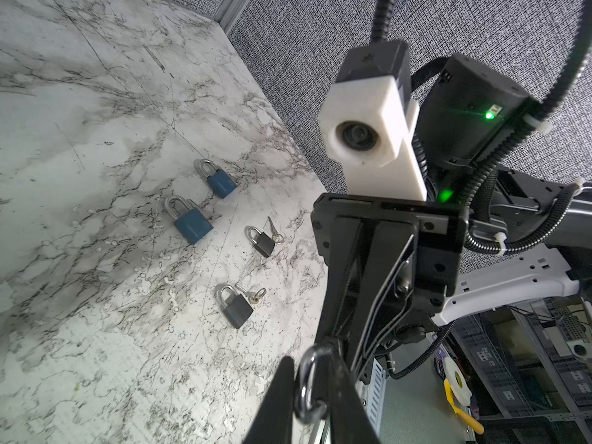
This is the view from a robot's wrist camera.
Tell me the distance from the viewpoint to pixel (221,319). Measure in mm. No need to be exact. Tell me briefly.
Estimated at 305 mm.
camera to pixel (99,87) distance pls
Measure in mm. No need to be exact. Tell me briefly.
333 mm or so.
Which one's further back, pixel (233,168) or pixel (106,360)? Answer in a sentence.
Pixel (233,168) sits farther back.
